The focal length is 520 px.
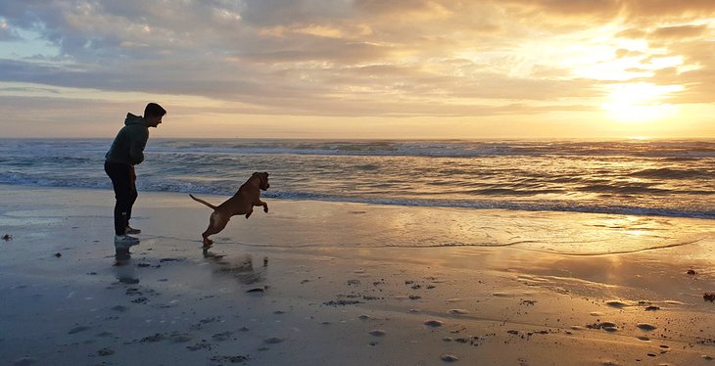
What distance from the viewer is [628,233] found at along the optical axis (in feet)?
24.0

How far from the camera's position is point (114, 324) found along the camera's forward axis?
11.8 ft

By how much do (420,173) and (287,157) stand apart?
12.9 m

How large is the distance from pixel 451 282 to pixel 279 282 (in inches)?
60.8

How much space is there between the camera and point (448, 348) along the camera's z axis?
10.5 feet

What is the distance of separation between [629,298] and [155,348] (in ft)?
11.8

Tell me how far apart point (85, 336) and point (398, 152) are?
29.4 meters

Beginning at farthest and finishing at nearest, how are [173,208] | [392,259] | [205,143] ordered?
[205,143]
[173,208]
[392,259]

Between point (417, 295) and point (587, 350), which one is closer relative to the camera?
point (587, 350)

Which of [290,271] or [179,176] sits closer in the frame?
[290,271]

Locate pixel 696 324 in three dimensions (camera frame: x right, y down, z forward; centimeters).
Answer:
(236, 98, 364)

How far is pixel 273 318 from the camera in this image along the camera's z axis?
3744 millimetres

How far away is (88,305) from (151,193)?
9289 mm

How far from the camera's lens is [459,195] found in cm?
1218

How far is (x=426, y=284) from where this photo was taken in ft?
15.2

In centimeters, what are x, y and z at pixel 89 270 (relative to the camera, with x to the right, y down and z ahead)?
(-263, 86, 515)

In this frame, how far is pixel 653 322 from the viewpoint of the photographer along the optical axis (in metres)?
3.69

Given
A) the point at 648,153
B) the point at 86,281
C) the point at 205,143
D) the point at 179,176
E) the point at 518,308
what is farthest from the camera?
the point at 205,143

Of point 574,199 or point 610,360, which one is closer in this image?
point 610,360

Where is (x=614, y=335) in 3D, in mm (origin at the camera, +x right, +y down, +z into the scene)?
(1675, 992, 3414)

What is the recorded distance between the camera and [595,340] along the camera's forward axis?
333 cm

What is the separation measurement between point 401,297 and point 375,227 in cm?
351

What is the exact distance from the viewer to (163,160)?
26.7 metres
